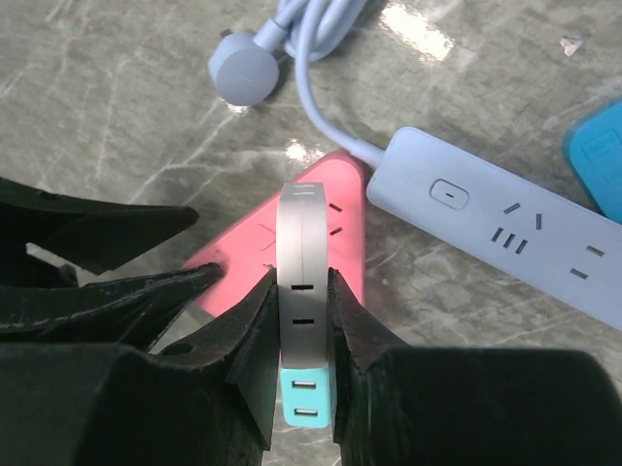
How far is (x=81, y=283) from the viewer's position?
1.115 ft

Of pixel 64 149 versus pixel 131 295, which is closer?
pixel 131 295

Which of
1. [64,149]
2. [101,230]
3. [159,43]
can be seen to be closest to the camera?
[101,230]

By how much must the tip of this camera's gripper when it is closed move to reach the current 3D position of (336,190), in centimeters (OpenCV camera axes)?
(1.5, -4.0, 5.7)

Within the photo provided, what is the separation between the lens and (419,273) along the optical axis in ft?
0.783

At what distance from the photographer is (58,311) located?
16.7 cm

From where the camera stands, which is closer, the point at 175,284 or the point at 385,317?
the point at 175,284

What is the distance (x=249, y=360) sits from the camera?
6.5 centimetres

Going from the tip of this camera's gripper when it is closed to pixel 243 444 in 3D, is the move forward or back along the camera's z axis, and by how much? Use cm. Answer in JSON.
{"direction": "back", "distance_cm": 9.2}

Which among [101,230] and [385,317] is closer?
[101,230]

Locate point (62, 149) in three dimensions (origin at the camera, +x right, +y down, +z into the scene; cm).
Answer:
(-20.4, -6.6, 30.3)

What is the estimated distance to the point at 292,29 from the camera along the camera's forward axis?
20.0 centimetres

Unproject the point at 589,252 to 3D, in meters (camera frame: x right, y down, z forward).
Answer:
(0.127, 0.010, 0.177)

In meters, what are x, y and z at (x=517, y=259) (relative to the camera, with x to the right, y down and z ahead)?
(0.098, 0.014, 0.187)

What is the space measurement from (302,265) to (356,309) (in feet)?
0.080

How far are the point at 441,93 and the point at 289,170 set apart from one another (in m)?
0.101

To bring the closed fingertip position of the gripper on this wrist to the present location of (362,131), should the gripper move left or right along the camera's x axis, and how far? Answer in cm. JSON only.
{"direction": "right", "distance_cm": 3.1}

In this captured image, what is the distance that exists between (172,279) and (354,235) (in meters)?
0.102

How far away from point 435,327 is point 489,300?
0.038 m

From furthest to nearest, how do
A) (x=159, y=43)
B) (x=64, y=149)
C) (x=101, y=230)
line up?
(x=64, y=149)
(x=159, y=43)
(x=101, y=230)

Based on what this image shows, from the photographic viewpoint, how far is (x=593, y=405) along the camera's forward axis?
33mm

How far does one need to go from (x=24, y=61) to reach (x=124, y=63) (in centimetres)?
9.5

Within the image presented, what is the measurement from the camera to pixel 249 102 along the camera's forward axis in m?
0.222

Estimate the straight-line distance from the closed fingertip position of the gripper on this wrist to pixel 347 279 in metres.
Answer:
0.076

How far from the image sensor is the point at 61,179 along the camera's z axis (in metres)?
0.313

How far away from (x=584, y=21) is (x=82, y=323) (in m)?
0.271

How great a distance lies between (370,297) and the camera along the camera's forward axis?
255 mm
